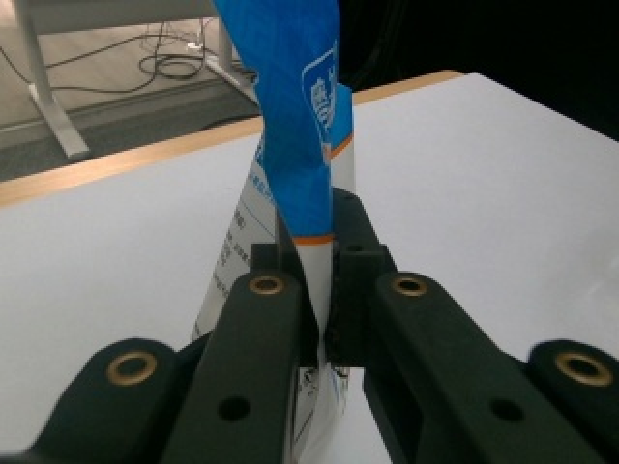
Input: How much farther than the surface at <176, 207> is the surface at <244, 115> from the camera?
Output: 57.1 inches
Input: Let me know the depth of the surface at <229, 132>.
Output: 15.7 inches
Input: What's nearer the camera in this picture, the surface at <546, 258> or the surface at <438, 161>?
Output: The surface at <546, 258>
